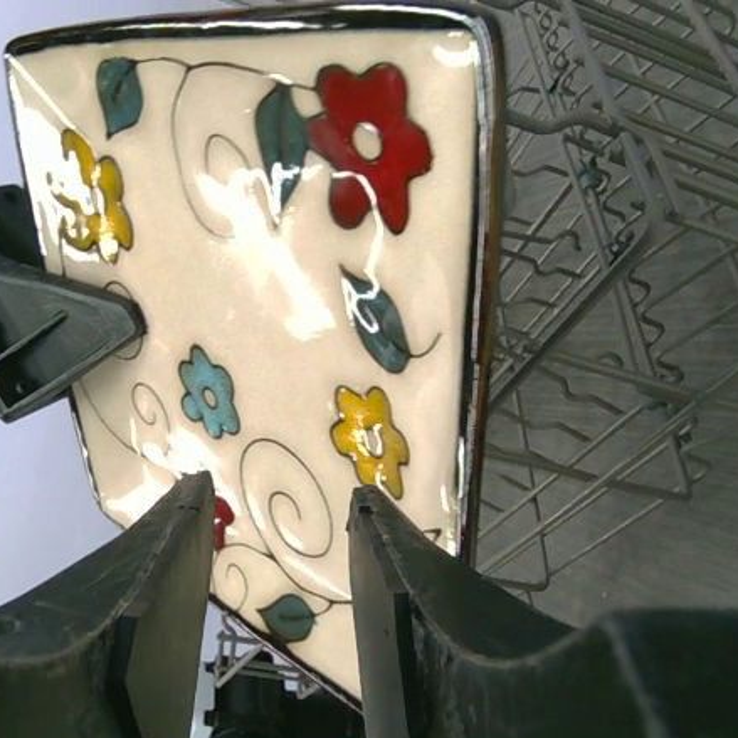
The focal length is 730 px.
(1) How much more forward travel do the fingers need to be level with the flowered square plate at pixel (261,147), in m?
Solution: 0.088
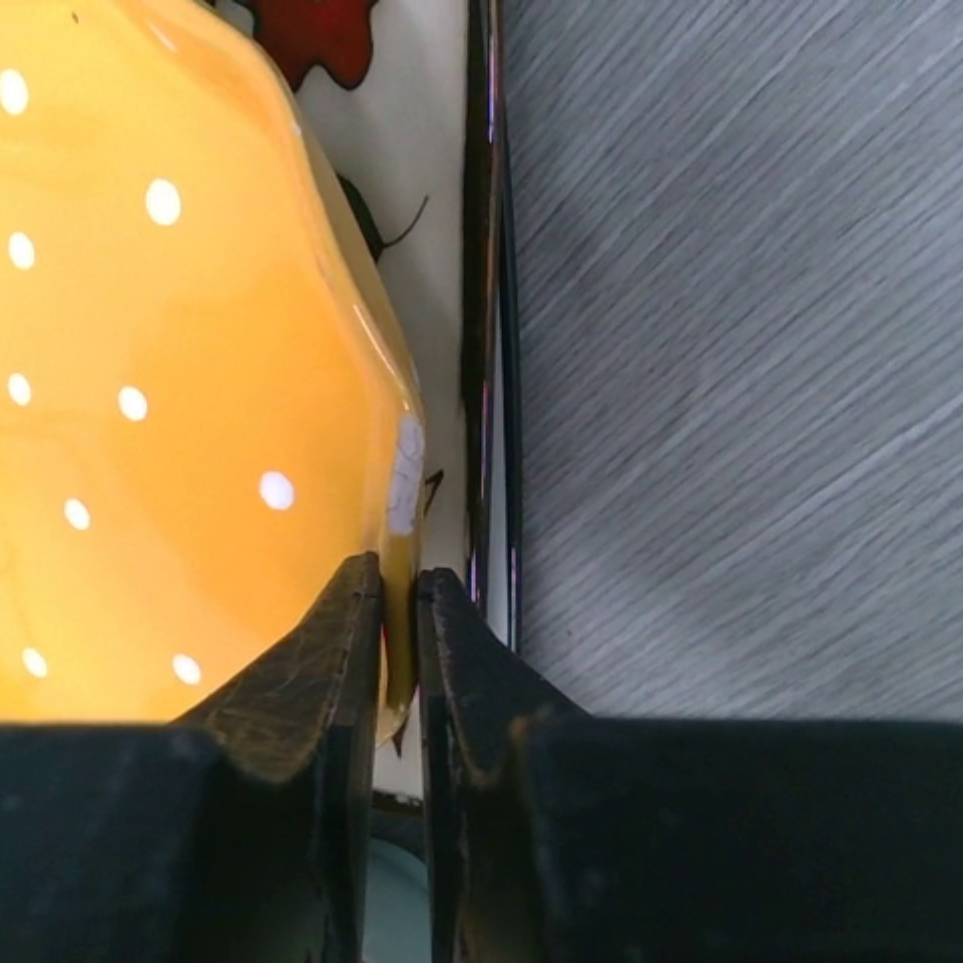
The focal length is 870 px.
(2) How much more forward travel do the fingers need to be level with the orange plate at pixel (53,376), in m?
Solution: 0.040
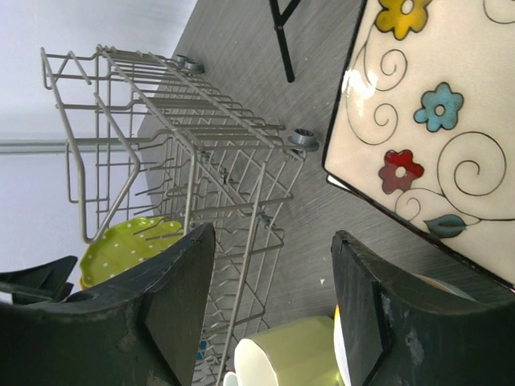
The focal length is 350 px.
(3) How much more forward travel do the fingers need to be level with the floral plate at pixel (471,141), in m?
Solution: 0.100
